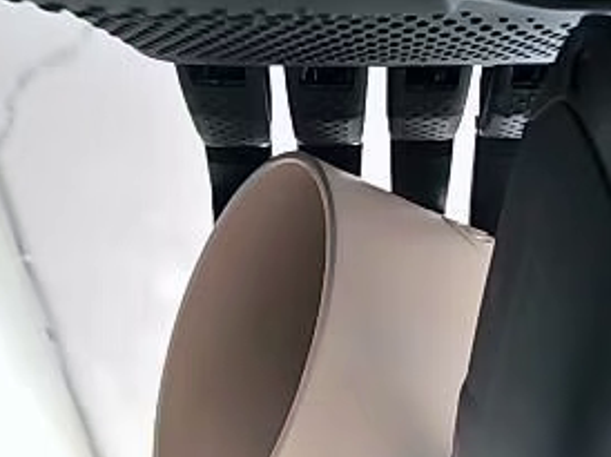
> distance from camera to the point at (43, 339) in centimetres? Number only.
74.3
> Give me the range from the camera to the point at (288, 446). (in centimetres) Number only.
10.4
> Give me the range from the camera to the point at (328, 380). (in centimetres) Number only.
10.5
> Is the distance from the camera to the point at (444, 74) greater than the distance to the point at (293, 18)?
Yes.
